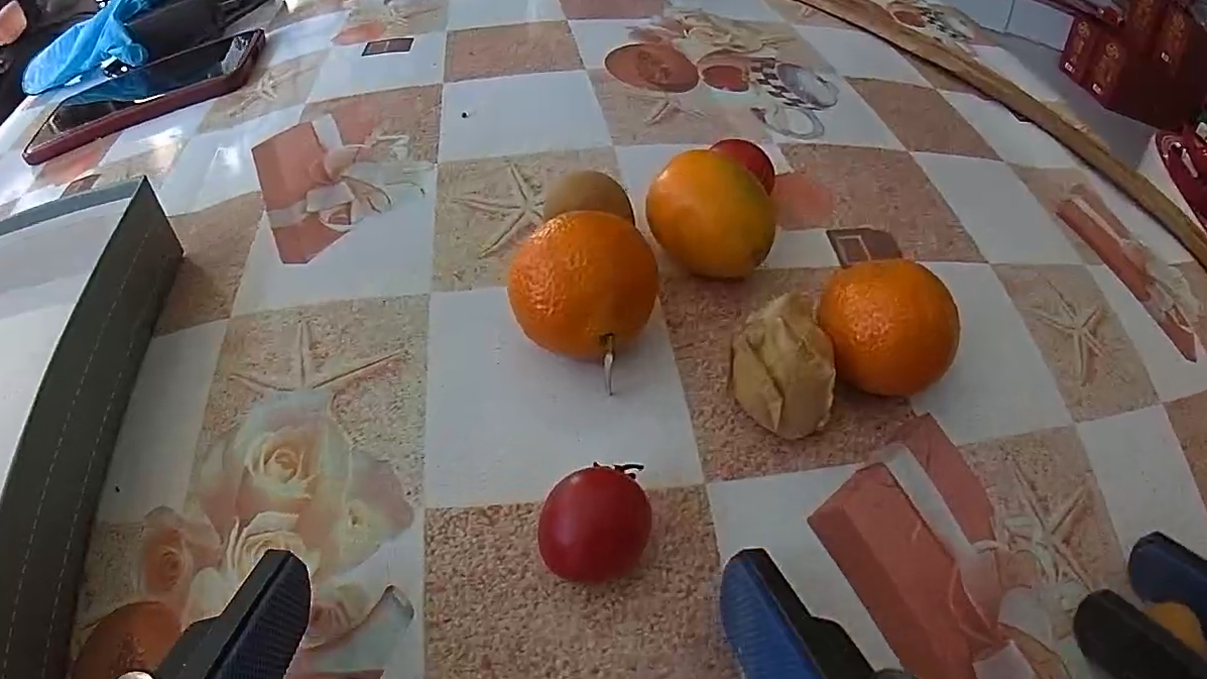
- how far is the phone located at 146,96 from the grey tray located at 66,404 in real life
- Just about 9.5 inches.
- Edge to edge, how wide is the small red fruit located at 595,522?
- Looks like 0.9 inches.
- which one closer to camera, the long wooden stick located at 983,81 or the phone located at 146,96?
- Going with the long wooden stick.
- In this picture, how far from the camera is the papery husk fruit located at 783,365?
- About 4.9 inches from the camera.
- Between the grey tray located at 66,404 and the small red fruit located at 595,522, which is at greater depth?
- It would be the grey tray.
